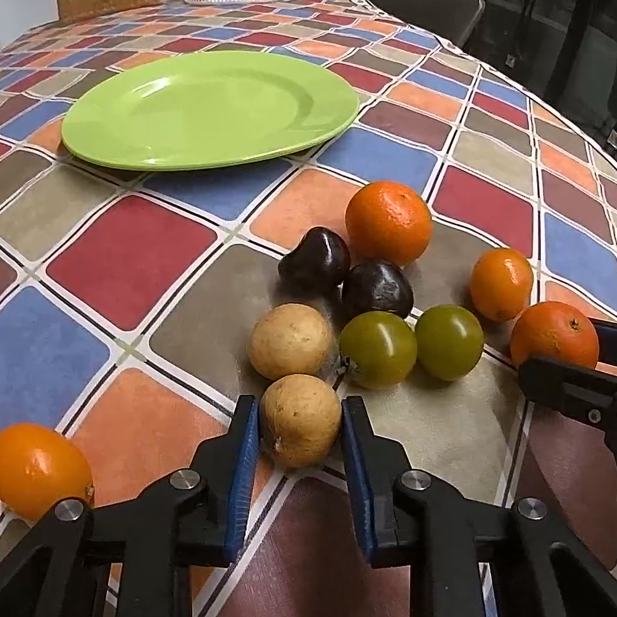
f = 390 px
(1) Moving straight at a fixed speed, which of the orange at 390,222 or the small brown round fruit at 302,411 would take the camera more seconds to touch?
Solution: the orange
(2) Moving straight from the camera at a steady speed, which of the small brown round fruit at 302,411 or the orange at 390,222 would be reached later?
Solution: the orange
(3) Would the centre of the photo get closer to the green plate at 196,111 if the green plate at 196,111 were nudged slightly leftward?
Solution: no
